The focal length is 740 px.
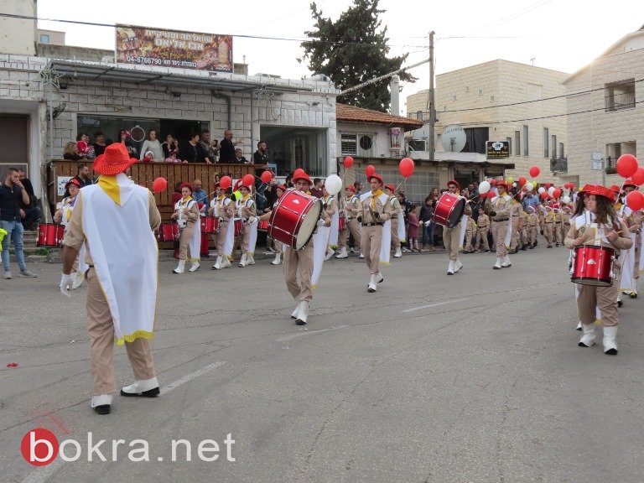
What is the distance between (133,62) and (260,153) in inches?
169

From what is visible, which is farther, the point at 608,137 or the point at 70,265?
the point at 608,137

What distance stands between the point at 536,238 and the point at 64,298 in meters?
19.8

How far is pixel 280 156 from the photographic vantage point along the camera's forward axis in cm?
2484

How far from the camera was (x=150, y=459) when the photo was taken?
458 centimetres

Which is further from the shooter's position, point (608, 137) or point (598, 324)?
point (608, 137)

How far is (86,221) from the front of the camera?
582 cm

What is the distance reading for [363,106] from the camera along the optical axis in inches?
1827

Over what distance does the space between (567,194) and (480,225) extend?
26.0 ft

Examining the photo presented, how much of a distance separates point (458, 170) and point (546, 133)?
20484 mm

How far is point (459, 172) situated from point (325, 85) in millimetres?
8162

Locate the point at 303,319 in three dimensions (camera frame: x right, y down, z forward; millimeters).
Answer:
(-236, 1016, 9719)

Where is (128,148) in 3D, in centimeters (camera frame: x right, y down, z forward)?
(-518, -251, 1988)

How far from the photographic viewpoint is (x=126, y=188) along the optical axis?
19.5ft

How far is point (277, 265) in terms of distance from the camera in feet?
59.7

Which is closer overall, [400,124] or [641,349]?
[641,349]

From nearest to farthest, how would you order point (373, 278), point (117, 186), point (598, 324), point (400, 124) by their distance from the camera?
1. point (117, 186)
2. point (598, 324)
3. point (373, 278)
4. point (400, 124)

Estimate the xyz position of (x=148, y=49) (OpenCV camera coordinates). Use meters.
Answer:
(-4.79, -5.30, 20.53)

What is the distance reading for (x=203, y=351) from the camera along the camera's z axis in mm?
7910

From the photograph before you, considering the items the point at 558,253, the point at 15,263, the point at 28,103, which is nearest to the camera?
the point at 15,263

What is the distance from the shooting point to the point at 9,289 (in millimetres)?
12789

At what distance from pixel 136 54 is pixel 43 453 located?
17274 millimetres

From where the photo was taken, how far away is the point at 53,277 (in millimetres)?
14703
